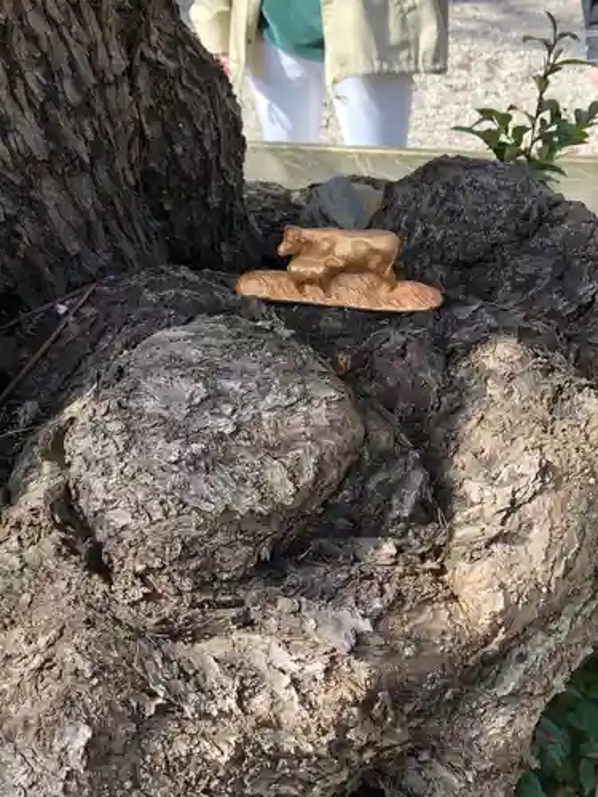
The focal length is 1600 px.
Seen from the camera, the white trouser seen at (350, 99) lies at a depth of 3.28 meters.
